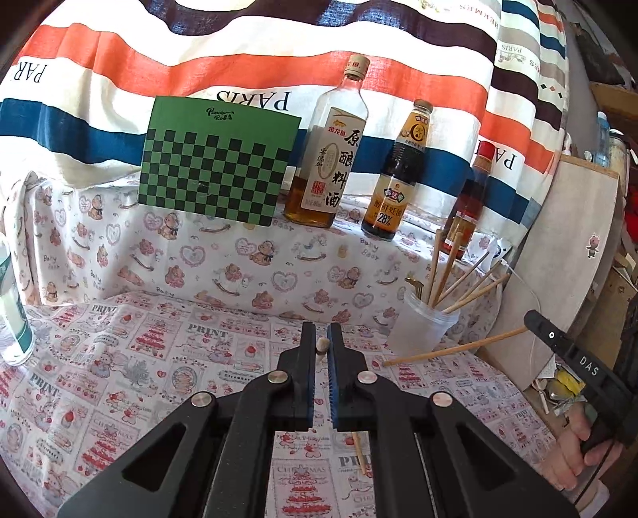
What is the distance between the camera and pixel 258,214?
27.1 centimetres

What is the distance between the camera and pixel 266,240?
30.6 centimetres

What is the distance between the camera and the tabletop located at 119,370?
17.7 centimetres

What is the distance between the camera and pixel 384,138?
34.3 centimetres

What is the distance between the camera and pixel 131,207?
24.5 centimetres

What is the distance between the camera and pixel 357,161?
36.2 centimetres

